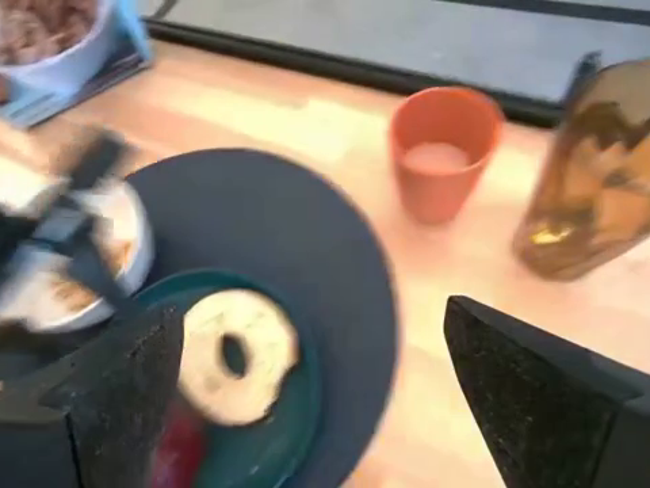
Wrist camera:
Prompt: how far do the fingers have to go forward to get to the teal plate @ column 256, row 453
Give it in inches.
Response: 6.6 in

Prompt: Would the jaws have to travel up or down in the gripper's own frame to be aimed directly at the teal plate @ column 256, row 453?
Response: down

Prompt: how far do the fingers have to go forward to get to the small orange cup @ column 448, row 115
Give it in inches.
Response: 10.6 in

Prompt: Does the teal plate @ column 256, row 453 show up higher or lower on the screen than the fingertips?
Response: lower

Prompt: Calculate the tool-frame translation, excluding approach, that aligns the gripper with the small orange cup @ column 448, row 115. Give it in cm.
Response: right 12.8 cm; up 2.8 cm

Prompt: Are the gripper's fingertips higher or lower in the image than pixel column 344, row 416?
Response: higher

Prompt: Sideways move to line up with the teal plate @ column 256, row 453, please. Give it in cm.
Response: left 2.5 cm

